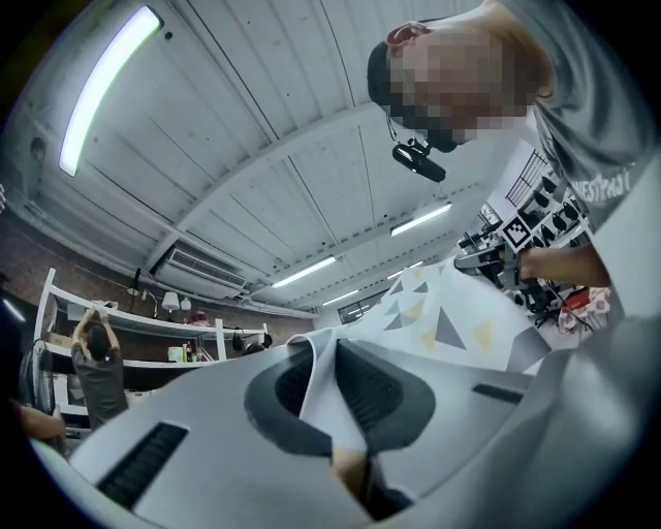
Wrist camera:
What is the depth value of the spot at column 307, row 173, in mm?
1507 mm
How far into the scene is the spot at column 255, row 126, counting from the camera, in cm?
93.5 cm
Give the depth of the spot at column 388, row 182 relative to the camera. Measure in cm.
198.3 cm
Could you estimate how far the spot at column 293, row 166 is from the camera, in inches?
54.8 in
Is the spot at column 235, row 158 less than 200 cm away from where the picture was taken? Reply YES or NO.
YES
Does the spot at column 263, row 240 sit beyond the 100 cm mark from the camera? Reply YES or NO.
YES
